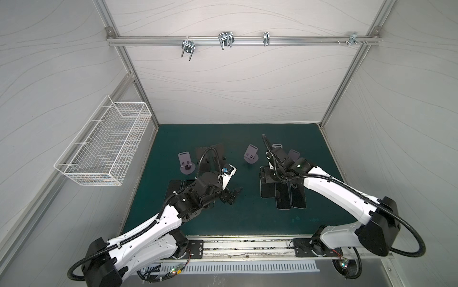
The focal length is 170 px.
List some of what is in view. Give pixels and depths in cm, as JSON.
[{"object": "black folding phone stand", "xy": [202, 153], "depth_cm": 95.7}, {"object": "purple round stand", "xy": [186, 165], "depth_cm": 96.9}, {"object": "aluminium cross rail", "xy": [366, 40], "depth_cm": 80.7}, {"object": "white wire basket", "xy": [104, 151], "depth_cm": 69.8}]
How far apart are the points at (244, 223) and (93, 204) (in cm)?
64.1
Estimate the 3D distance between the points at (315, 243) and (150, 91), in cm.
114.0
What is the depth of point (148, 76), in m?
0.985
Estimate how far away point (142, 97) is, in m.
1.052
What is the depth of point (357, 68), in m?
0.934
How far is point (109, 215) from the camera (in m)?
0.787
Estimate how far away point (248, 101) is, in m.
1.132
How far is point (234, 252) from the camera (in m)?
0.748
